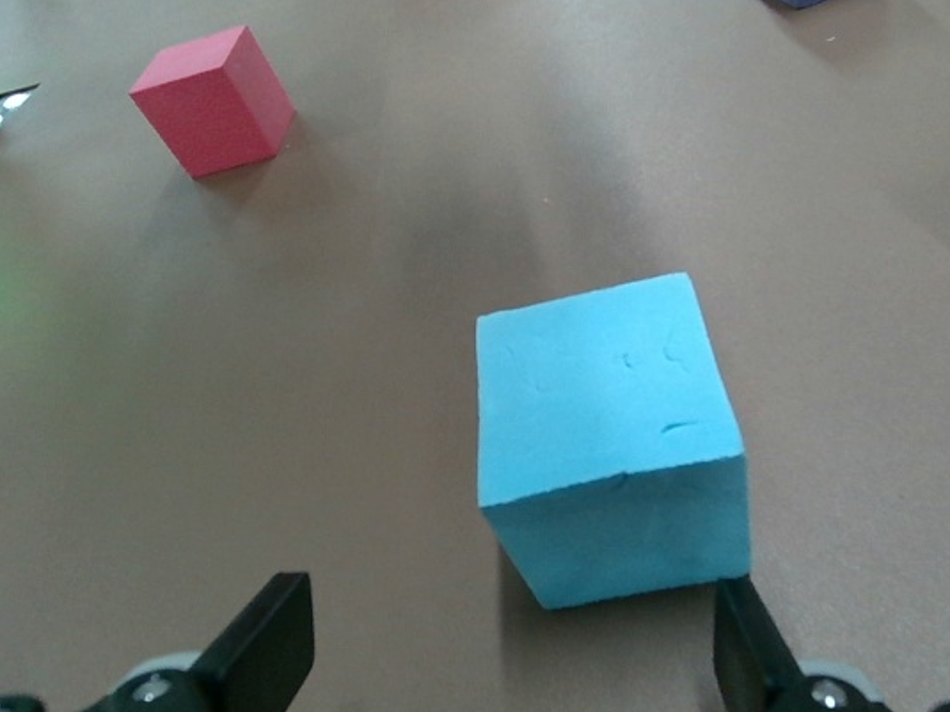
In the real world, how wide is the block at pixel (609, 441)? Measure in millimetres. -> 59 millimeters
I'd like the distance from the camera to the block at pixel (609, 441). Measure in millimetres. -> 156 millimeters
